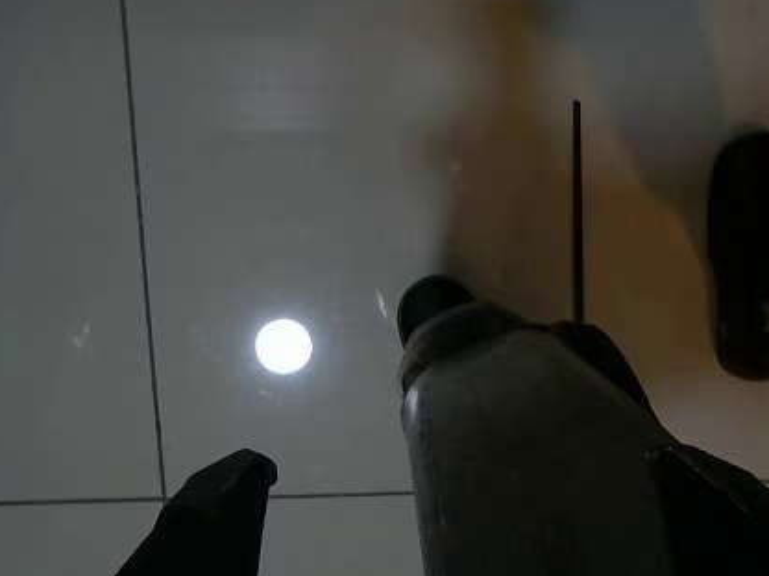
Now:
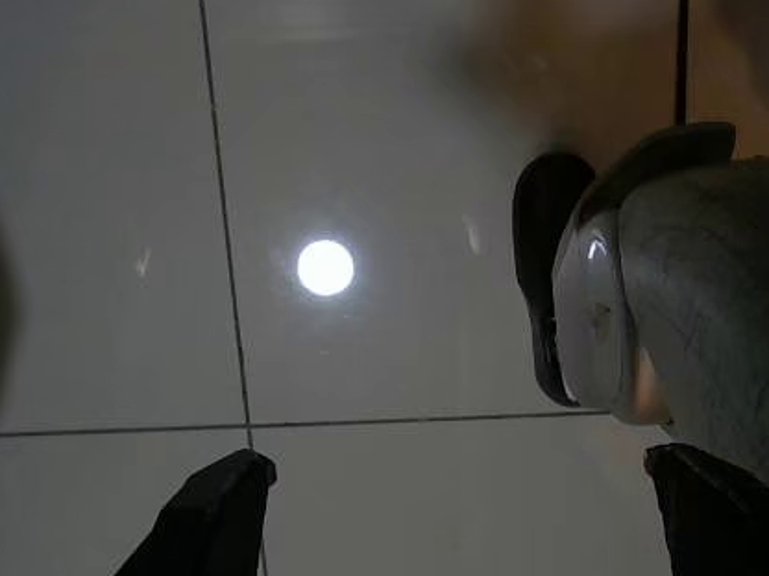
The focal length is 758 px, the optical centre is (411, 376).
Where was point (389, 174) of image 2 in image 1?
[305, 259]
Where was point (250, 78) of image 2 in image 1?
[174, 167]
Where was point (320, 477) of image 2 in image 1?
hidden
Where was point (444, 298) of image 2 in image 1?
[358, 377]
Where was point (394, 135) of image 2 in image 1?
[310, 223]
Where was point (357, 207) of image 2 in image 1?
[274, 289]
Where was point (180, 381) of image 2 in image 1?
[97, 454]
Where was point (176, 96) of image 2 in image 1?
[103, 182]
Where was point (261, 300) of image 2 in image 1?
[180, 376]
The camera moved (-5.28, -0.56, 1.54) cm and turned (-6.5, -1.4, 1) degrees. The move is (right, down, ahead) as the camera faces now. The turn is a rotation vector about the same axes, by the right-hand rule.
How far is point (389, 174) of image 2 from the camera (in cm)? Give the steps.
Same point in image 1: (305, 259)
Lens distortion: small
Without the rotation = (305, 259) rotated by (6.5, 1.4, -1) degrees = (319, 171)
Disparity in x = 319 - 389 = -70 px
Pixels from centre = 319 - 411 = -92 px
Depth = (focal length * move right - pixels from centre * move ahead) / disparity = (758 * (-5.28) - (-92) * 1.54) / (-70) = (-4002.24 - (-141.68)) / (-70) = -3860.56 / (-70) = 55.2 cm
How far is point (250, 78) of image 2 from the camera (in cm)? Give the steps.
Same point in image 1: (174, 167)
Lens distortion: small
Without the rotation = (174, 167) rotated by (6.5, 1.4, -1) degrees = (181, 77)
Disparity in x = 181 - 250 = -69 px
Pixels from centre = 181 - 411 = -230 px
Depth = (focal length * move right - pixels from centre * move ahead) / disparity = (758 * (-5.28) - (-230) * 1.54) / (-69) = (-4002.24 - (-354.2)) / (-69) = -3648.04 / (-69) = 52.9 cm
